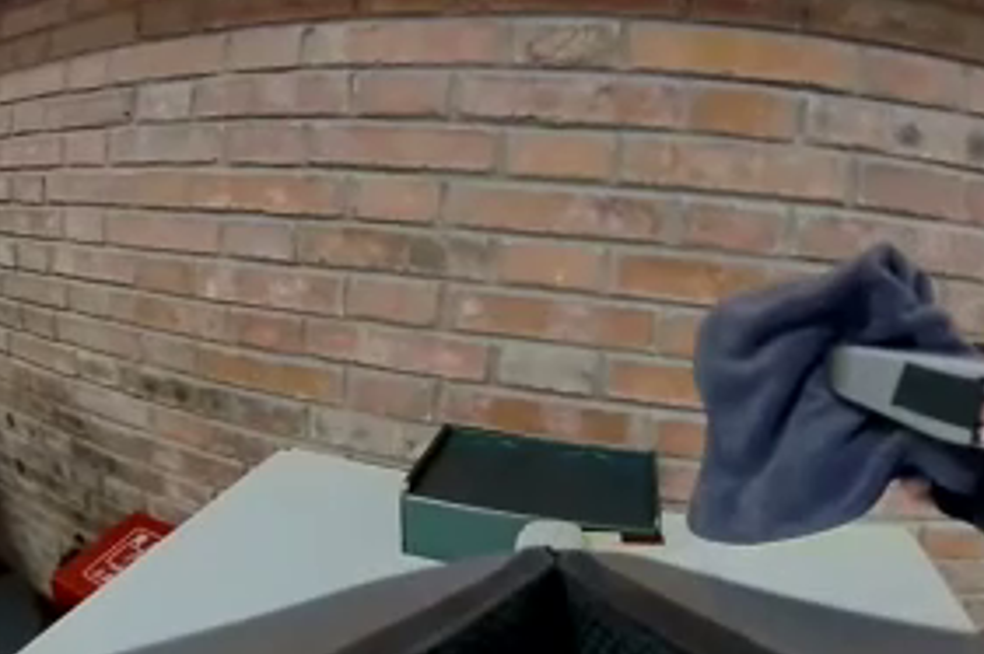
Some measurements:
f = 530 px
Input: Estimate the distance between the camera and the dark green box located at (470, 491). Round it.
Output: 19 in
